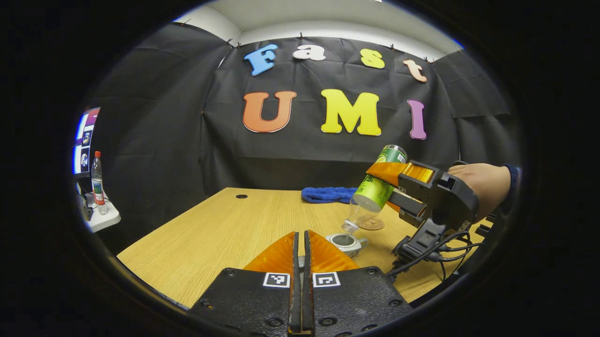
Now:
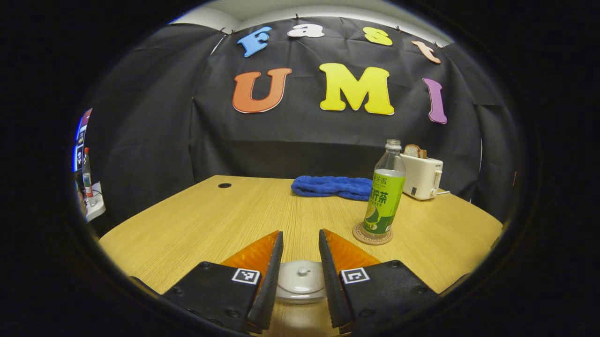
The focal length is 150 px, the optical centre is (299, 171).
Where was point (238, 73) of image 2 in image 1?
[247, 91]
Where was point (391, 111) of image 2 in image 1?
[378, 132]
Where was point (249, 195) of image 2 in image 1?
[268, 204]
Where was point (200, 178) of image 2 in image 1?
[212, 190]
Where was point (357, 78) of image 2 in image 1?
[352, 104]
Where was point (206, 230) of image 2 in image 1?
[248, 231]
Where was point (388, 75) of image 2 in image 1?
[378, 100]
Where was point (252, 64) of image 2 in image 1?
[260, 83]
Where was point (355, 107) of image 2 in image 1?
[349, 130]
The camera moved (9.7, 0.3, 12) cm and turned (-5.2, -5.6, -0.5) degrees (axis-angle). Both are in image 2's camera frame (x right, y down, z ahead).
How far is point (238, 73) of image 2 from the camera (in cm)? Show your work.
In image 1: (247, 91)
Lens distortion: too large to triangulate
Estimated depth ~ 60.9 cm
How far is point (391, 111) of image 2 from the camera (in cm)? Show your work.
In image 1: (378, 132)
Lens distortion: too large to triangulate
Estimated depth ~ 52.8 cm
